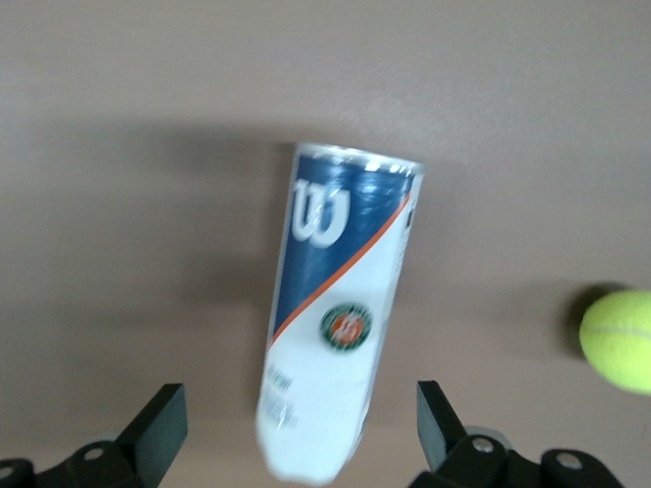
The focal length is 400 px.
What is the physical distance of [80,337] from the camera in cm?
30.0

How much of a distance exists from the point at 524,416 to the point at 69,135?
402mm

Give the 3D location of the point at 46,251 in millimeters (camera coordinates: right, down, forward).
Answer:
(-204, 4, 282)

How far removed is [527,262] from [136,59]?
0.301 m

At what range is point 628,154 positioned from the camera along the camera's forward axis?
26.7 centimetres

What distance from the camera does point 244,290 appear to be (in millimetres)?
291

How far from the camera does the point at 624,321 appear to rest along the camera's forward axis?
0.252 metres

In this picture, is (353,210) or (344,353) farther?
(344,353)

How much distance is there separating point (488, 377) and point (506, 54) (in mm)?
236

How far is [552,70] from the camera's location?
0.253m

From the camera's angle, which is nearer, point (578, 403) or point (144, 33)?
point (144, 33)

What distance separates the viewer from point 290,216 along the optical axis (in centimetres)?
22.6

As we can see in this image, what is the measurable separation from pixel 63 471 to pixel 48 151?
0.237 metres

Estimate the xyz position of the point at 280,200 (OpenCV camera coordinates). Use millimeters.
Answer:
(-33, -31, 274)

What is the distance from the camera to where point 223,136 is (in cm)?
26.2

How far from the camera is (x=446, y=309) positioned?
0.971ft

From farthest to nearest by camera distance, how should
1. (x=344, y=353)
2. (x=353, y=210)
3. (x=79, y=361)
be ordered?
(x=79, y=361) → (x=344, y=353) → (x=353, y=210)
